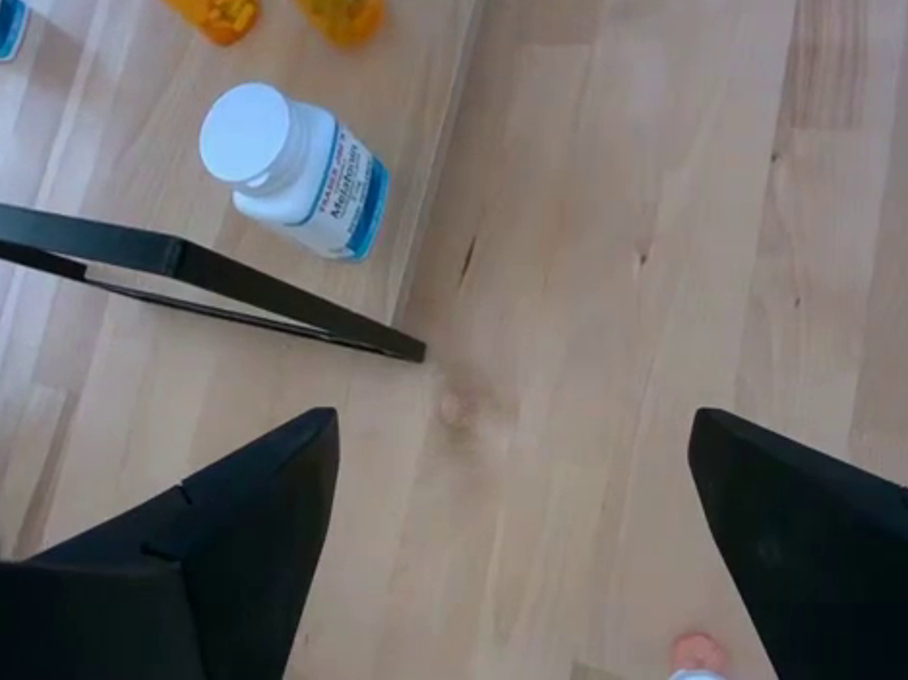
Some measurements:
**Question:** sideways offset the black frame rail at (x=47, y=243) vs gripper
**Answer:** Left 12.8 cm

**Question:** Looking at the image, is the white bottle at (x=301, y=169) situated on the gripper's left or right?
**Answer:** Left

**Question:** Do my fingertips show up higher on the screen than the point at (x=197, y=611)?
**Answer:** Yes

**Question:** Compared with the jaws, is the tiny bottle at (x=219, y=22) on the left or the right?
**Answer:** Left

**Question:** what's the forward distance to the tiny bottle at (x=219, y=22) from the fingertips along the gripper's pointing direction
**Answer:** Around 28.1 cm

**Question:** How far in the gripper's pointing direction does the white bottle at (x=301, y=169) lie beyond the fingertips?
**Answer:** Around 14.9 cm

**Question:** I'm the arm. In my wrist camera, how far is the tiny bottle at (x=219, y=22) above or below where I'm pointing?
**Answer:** Up 10.1 cm

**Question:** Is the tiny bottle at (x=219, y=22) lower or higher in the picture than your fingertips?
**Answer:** Higher

